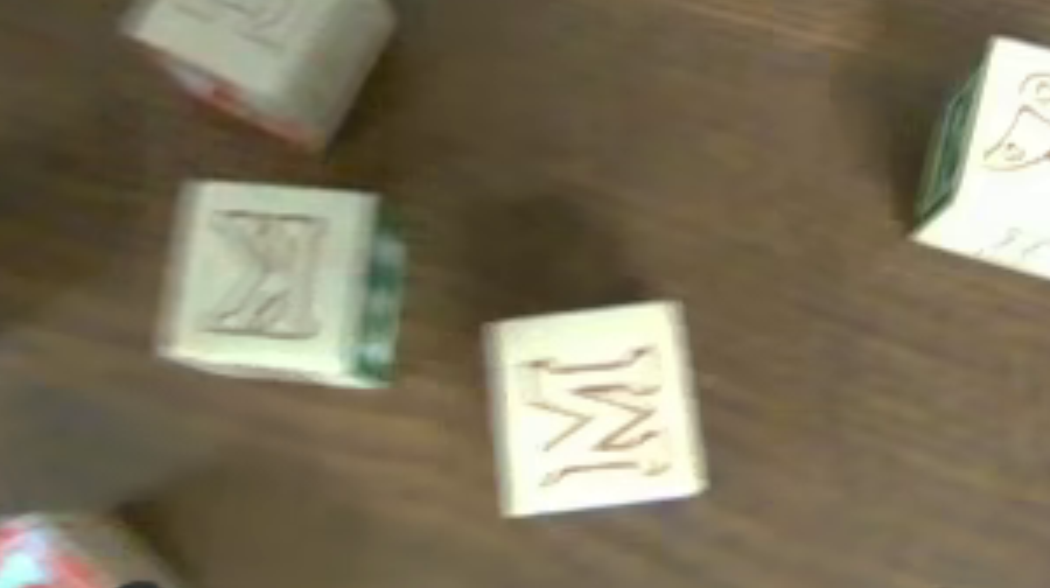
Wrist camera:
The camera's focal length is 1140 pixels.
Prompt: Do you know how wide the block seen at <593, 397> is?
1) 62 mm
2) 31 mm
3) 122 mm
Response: 2

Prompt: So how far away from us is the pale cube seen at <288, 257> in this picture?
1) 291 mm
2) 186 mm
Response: 2

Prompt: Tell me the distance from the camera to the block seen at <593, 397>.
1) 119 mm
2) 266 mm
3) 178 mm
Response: 3

